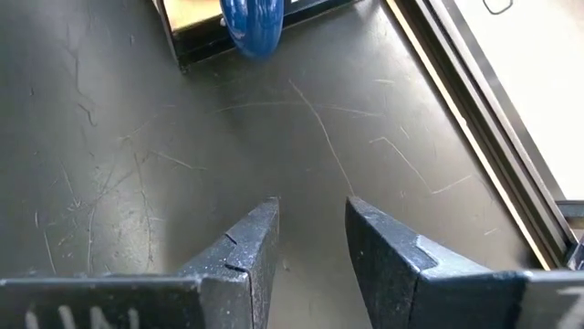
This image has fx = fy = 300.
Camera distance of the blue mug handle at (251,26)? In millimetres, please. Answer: 143 mm.
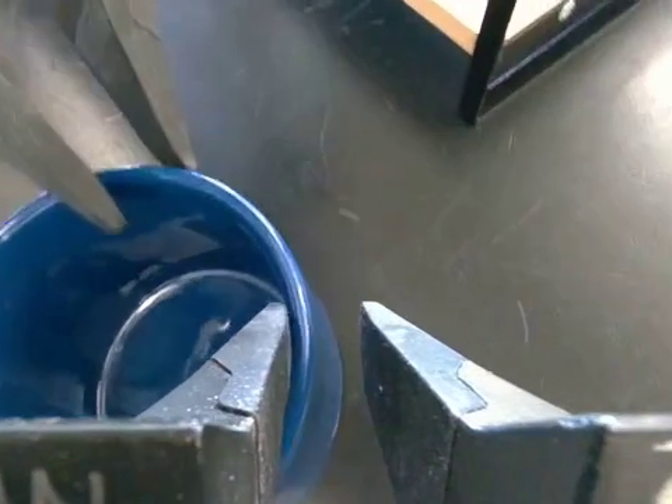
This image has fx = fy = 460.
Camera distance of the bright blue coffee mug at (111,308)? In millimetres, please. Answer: 152 mm.
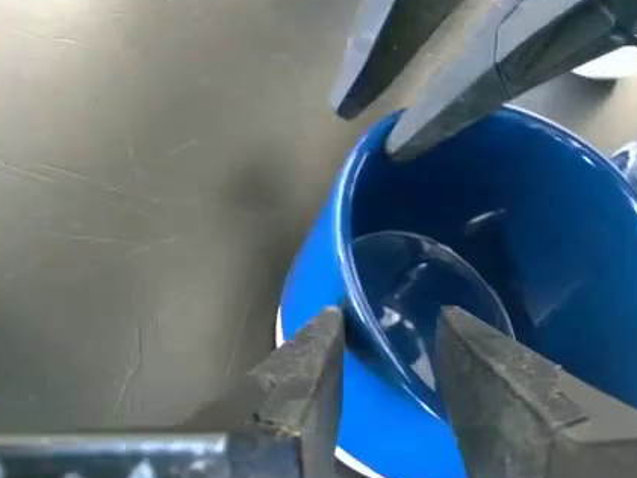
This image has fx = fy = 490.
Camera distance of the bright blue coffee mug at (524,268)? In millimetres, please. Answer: 161 mm.
